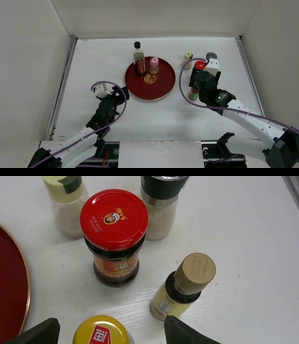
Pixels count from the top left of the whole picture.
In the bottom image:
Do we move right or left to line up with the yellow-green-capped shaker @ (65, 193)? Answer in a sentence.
In the photo, the yellow-green-capped shaker @ (65, 193) is found to the left of the gripper.
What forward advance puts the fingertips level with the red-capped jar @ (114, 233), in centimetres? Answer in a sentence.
Along the gripper's pointing direction, the red-capped jar @ (114, 233) lies ahead of the fingertips by 9.6cm.
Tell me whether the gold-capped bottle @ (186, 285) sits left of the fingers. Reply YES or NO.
NO
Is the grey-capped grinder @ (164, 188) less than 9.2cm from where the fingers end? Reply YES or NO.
NO
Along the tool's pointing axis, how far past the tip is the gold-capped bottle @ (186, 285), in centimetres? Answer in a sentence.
Ignoring sideways offset, the gold-capped bottle @ (186, 285) is ahead of the fingertips along the approach axis by 4.3cm.
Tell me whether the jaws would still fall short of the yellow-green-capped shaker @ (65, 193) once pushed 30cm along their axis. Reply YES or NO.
NO
